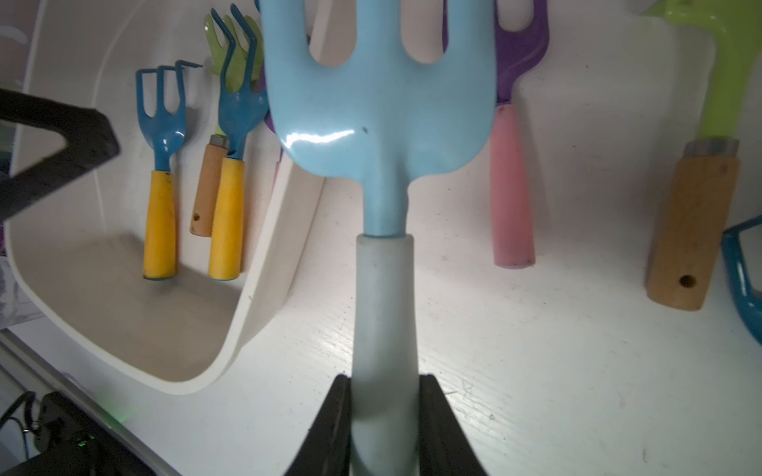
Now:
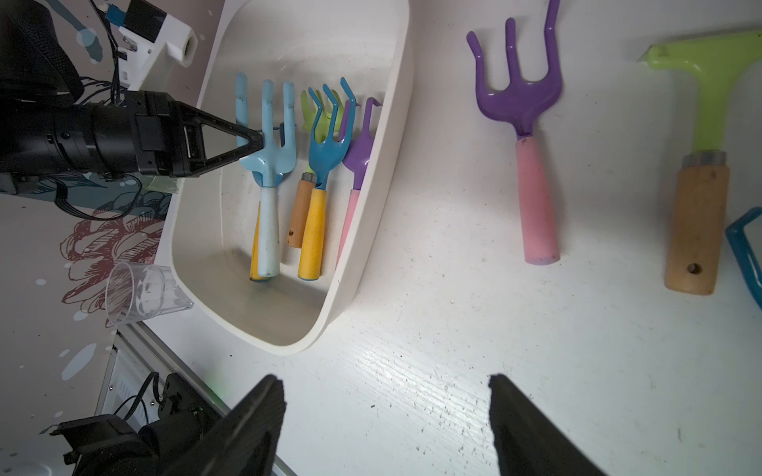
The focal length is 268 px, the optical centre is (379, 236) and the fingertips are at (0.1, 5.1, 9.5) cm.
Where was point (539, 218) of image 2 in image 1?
[513, 211]
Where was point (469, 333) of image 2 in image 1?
[425, 345]
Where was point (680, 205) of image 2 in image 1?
[678, 203]
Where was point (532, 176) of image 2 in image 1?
[509, 157]
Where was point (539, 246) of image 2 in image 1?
[511, 247]
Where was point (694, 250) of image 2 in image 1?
[690, 260]
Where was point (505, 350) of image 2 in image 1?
[465, 365]
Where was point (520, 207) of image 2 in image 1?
[491, 196]
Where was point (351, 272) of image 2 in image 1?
[273, 276]
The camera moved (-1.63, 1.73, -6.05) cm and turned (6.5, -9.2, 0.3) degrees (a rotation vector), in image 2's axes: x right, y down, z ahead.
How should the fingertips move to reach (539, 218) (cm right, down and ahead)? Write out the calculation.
Match in image 1: (513, 211)
Lens distortion: small
Corrected for the turn = (513, 211) rotated by (-6.5, 9.2, -0.3) degrees = (571, 240)
Shift in x = 571 - 539 = 32 px
Pixels from centre = 571 - 379 = 192 px
Depth = (focal length × move right - pixels from centre × move ahead) / shift = (268 × (-1.63) - 192 × (-6.05)) / 32 = (-436.84 - (-1161.6)) / 32 = 724.76 / 32 = 22.6 cm
Right of the camera = (x - centre x) × depth / focal length = (539 - 379) × 22.6 / 268 = 13.5 cm
Down from the camera = (y - centre y) × depth / focal length = (218 - 236) × 22.6 / 268 = -1.5 cm
From the fingertips = (right, down, depth) - fingertips = (13.5, -1.5, 22.6) - (0.1, 5.1, 9.5) = (13.4, -6.6, 13.1) cm
Between the fingers? no
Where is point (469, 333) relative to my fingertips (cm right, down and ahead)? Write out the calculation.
Match in image 1: (425, 345)
Lens distortion: small
Corrected for the turn = (425, 345) rotated by (-6.5, 9.2, -0.3) degrees = (476, 388)
Shift in y = 388 - 333 = 55 px
Pixels from centre = 388 - 236 = 152 px
Depth = (focal length × move down - pixels from centre × move ahead) / shift = (268 × 1.73 - 152 × (-6.05)) / 55 = (463.64 - (-919.6)) / 55 = 1383.24 / 55 = 25.1 cm
Right of the camera ≈ 8.4 cm
Down from the camera ≈ 8.5 cm
From the fingertips = (right, down, depth) - fingertips = (8.4, 8.5, 25.1) - (0.1, 5.1, 9.5) = (8.3, 3.4, 15.6) cm
Between the fingers? no
